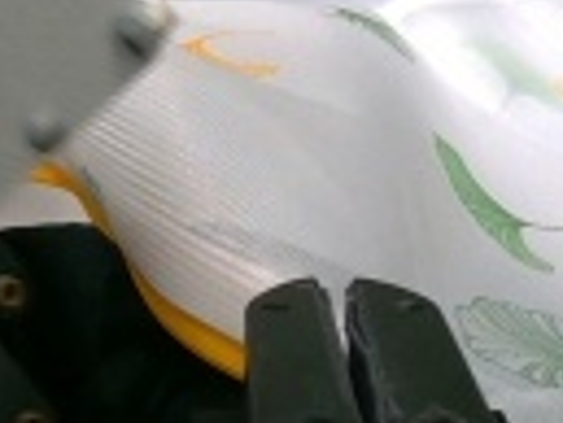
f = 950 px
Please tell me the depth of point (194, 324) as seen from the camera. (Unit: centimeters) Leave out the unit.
15.9
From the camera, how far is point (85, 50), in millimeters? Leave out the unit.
81
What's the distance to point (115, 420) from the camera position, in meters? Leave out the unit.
0.156
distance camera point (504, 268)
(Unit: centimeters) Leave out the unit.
30.4
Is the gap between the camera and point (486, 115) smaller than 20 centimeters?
No.
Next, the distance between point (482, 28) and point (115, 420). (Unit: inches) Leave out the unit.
11.2
